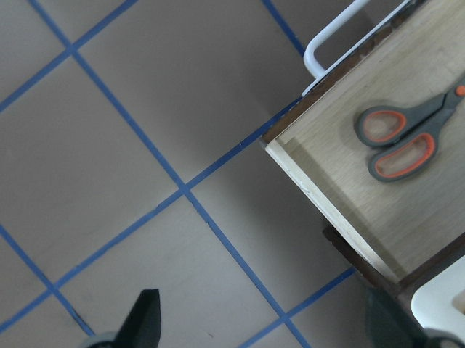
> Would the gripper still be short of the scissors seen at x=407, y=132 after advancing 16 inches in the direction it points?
no
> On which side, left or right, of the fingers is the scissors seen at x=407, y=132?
right
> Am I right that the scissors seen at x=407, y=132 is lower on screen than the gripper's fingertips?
no
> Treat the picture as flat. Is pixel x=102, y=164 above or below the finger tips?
above
